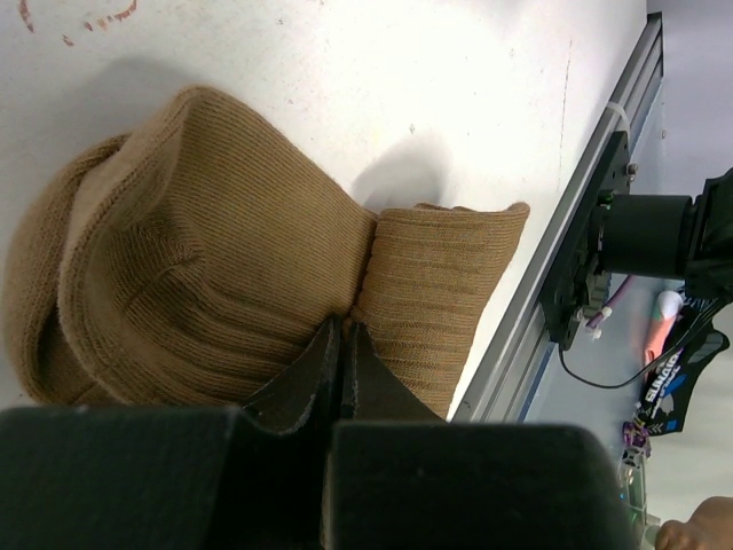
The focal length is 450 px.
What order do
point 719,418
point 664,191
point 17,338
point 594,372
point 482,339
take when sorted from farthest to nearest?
point 719,418 → point 664,191 → point 594,372 → point 482,339 → point 17,338

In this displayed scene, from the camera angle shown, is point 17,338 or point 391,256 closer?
point 17,338

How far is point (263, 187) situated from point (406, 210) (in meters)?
0.048

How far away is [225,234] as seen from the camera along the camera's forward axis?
0.111m

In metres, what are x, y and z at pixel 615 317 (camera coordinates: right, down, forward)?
(0.281, 0.045, 0.499)

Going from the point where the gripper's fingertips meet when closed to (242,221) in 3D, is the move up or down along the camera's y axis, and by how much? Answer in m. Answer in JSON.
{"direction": "up", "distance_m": 0.032}

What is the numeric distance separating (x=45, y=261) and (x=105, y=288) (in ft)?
0.036

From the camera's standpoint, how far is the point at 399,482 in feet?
0.101

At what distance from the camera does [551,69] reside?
10.89 inches

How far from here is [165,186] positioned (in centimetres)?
9.6

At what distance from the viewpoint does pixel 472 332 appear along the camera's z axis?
14.9 centimetres

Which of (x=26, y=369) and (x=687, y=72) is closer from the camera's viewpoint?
(x=26, y=369)

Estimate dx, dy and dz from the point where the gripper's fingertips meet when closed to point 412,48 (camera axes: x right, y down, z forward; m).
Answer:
(0.024, -0.106, 0.022)

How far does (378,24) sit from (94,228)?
0.125 m

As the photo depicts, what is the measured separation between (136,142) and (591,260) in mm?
337

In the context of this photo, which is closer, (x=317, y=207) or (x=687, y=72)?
(x=317, y=207)

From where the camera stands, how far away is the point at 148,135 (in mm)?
84

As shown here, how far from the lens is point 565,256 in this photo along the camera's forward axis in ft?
1.029

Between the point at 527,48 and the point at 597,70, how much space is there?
0.139 m

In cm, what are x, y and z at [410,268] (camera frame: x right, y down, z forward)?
(1.5, -0.3, 14.2)

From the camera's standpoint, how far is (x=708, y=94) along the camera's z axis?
1.649 feet

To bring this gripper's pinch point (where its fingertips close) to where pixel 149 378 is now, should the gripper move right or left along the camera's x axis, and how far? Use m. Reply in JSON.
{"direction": "left", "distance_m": 0.039}

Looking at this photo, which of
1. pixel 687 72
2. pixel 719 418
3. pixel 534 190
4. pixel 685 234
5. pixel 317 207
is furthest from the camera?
pixel 719 418

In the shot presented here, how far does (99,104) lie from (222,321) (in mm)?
55

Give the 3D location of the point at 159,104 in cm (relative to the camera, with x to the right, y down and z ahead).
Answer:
(-4.8, -4.1, 10.4)

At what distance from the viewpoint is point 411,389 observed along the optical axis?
0.146 m

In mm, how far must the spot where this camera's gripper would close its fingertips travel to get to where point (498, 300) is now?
139
